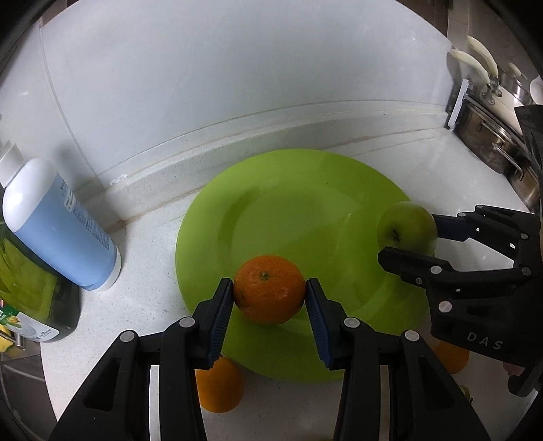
<question>For a 2 cm opening, is the orange at [268, 284] narrow enough? Reply YES or NO.</question>
<answer>NO.</answer>
<question>the depth at the green plate?</question>
<answer>19.1 cm.</answer>
<question>Compute the depth of the orange at [268, 284] in camera coordinates.</question>
<answer>10.0 cm.</answer>
